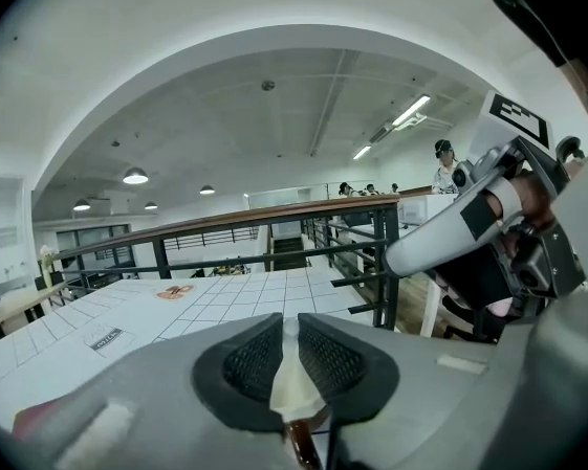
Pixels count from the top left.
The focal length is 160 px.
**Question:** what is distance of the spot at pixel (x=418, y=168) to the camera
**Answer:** about 378.3 cm

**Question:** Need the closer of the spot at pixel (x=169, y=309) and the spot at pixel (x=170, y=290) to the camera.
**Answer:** the spot at pixel (x=169, y=309)

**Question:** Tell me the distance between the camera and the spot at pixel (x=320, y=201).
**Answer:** about 71.5 cm

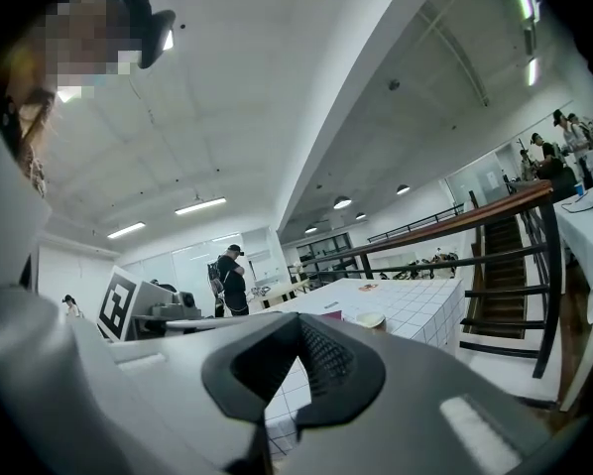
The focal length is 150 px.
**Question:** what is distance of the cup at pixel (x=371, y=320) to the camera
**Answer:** about 39.1 cm

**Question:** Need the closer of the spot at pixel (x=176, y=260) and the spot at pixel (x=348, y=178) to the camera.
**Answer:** the spot at pixel (x=176, y=260)

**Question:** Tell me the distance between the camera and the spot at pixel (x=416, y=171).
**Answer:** about 411.0 cm

